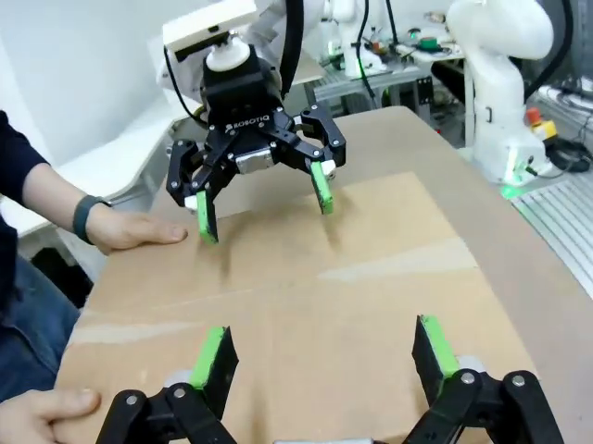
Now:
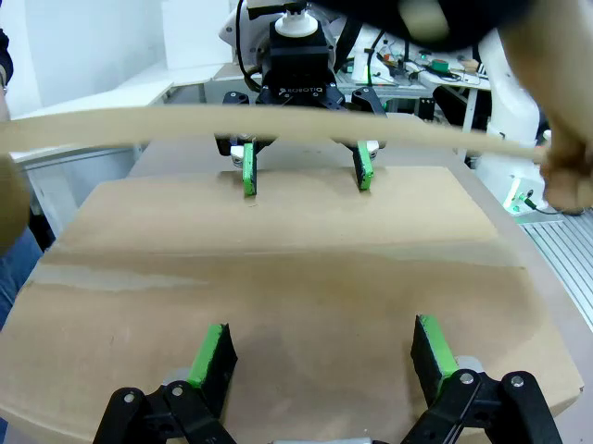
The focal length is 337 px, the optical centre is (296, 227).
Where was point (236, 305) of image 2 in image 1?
hidden
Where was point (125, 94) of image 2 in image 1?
[130, 140]
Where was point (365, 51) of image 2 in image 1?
[352, 45]
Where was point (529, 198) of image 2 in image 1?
[530, 165]
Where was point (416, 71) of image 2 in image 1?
[407, 53]
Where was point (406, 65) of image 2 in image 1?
[397, 48]
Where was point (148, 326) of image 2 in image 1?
[155, 366]
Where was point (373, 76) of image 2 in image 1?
[366, 68]
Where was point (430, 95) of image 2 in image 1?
[426, 74]
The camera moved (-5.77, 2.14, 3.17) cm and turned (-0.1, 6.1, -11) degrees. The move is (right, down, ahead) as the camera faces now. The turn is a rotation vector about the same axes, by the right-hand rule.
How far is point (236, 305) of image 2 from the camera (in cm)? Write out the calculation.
In image 1: hidden, so can't triangulate
Depth ≈ 17.7 cm
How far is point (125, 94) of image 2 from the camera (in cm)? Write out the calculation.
In image 1: (130, 140)
Lens distortion: too large to triangulate
Depth ≈ 101.6 cm
